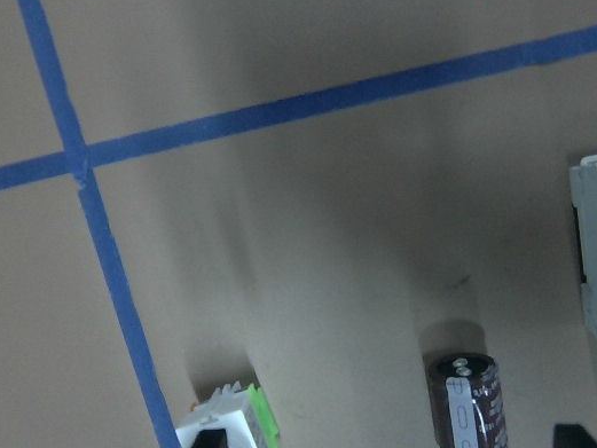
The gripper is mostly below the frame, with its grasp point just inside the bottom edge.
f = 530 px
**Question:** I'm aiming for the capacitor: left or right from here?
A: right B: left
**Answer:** A

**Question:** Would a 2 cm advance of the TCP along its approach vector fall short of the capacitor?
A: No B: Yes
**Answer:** B

